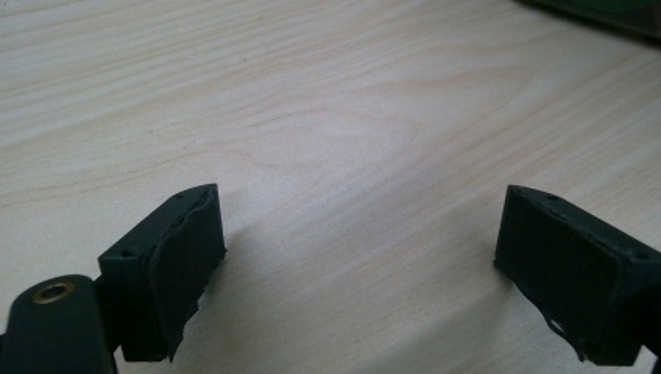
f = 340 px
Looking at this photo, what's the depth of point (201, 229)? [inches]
The estimated depth of point (201, 229) from the camera is 3.0 in.
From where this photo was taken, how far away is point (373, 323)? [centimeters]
Point (373, 323) has a depth from the camera of 9.3 cm.
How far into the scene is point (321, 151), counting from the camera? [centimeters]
In camera coordinates, point (321, 151) has a depth of 11.9 cm.
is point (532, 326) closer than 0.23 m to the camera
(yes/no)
Yes.
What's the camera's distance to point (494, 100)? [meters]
The distance between the lens and point (494, 100) is 0.129 m.
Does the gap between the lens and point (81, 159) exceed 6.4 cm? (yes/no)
Yes.
